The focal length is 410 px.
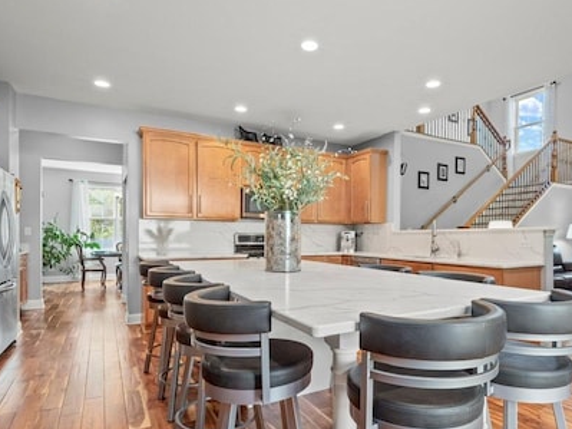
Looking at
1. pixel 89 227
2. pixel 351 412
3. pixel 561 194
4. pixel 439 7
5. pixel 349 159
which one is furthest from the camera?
pixel 89 227

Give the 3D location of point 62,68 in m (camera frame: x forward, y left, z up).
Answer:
(4.16, 2.05, 1.34)

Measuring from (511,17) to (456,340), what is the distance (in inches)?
110

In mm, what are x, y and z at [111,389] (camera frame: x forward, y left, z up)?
(2957, 1223, -1246)

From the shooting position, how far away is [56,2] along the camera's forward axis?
2988 mm

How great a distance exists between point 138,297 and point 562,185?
315 inches

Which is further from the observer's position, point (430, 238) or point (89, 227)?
point (89, 227)

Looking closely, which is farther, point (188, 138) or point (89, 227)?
point (89, 227)

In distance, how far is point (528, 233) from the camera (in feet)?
12.8

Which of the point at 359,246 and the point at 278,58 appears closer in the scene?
the point at 278,58

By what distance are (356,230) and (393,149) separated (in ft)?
4.74

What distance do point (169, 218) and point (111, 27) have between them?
262 cm

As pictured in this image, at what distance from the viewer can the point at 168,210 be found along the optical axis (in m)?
5.30

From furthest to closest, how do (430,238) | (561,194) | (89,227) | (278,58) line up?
(89,227)
(561,194)
(430,238)
(278,58)

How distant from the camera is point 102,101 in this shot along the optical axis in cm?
510

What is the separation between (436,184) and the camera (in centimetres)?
742

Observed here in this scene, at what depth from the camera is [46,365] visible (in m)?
3.55

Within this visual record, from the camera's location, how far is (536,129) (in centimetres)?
961

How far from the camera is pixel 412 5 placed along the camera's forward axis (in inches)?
110

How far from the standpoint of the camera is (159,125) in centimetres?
556

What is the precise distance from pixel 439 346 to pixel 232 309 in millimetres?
644

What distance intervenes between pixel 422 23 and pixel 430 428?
2.86 metres

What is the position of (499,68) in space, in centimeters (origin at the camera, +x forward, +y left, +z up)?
(372, -198, 134)
